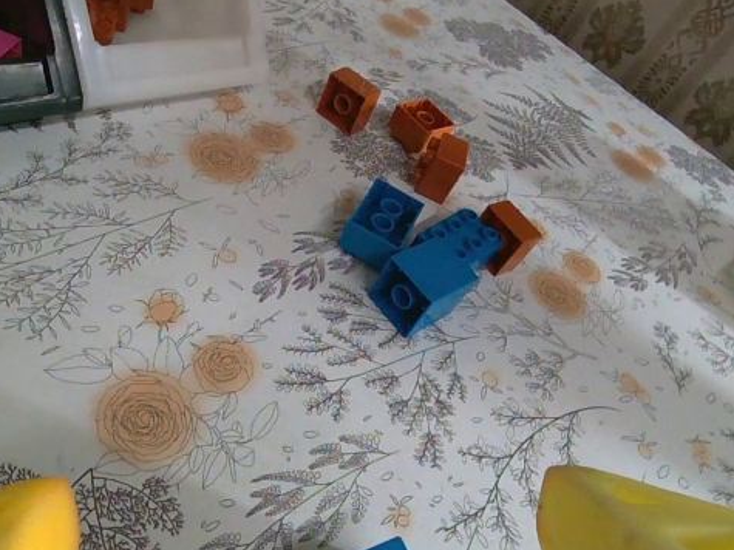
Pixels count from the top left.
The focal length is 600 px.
In the frame, which way do you look from the small blue plastic brick at (377, 227) to find the orange-brown brick at (350, 96): down or up? Answer: Up
Would going 20cm forward leave the gripper's fingertips short of the white bin at (200, 40)? Answer: Yes
Camera directions only: what left/right, up/down and forward/back move takes the white bin at (200, 40) to the small blue plastic brick at (377, 227)? [cm] Answer: Right: 9.9cm; down: 10.9cm; back: 2.0cm
With a forward move of 20cm, do the fingertips end up beyond where they'd be level with the orange-brown brick at (350, 96)? Answer: No
